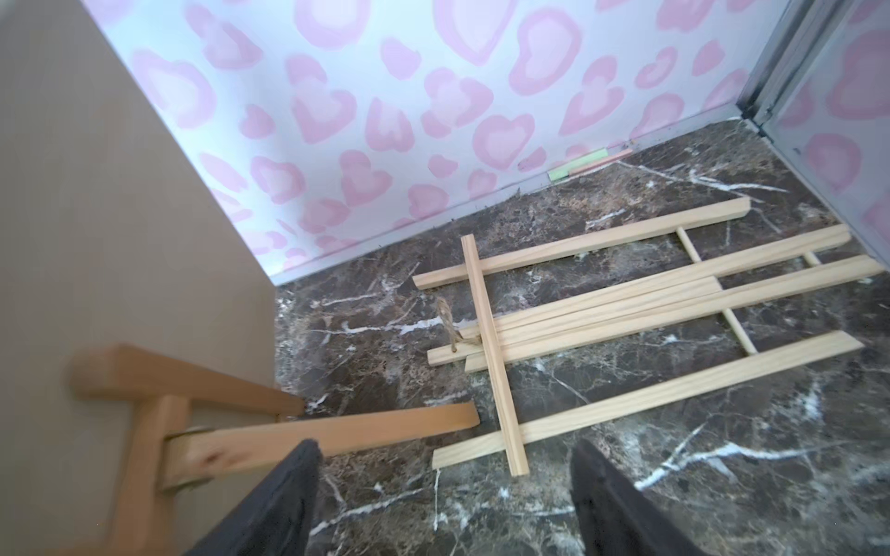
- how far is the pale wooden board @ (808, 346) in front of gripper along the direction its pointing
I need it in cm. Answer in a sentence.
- The approach-axis offset between the TCP and the pale wooden board @ (808, 346) is 13.5 centimetres.
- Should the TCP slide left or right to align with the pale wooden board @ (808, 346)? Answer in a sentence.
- To center on the pale wooden board @ (808, 346), the arm must translate right.
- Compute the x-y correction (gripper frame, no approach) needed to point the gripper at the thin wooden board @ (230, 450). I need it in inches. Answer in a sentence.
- In gripper coordinates, pointing the fingers straight at the thin wooden board @ (230, 450) calls for a shift of 4.3 inches left and 2.2 inches down.
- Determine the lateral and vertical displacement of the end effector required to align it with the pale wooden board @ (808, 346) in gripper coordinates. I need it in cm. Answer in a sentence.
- The sideways and vertical offset from the gripper's axis to the pale wooden board @ (808, 346) is 28.5 centimetres right and 6.4 centimetres down.
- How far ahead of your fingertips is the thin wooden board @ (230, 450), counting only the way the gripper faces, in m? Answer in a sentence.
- Ignoring sideways offset, the thin wooden board @ (230, 450) is ahead of the fingertips along the approach axis by 0.041 metres.
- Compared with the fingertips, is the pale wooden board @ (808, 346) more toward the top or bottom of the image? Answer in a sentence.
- The pale wooden board @ (808, 346) is closer to the top edge than the fingertips.
